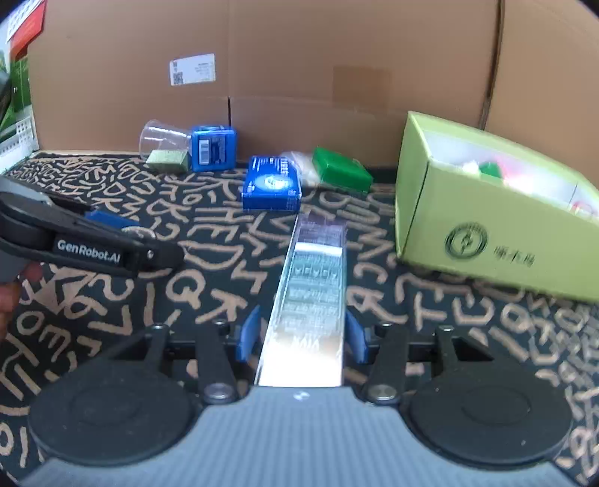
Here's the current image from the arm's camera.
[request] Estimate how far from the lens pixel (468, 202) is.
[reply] 16.8 centimetres
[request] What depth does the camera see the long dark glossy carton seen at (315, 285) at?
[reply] 14.0 centimetres
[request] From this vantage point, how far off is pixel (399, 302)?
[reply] 18.3 centimetres
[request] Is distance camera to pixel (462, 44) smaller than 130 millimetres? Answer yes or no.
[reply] No
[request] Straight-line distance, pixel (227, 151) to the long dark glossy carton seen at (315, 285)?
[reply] 26.0 centimetres
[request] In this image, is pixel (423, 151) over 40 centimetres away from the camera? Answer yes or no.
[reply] No
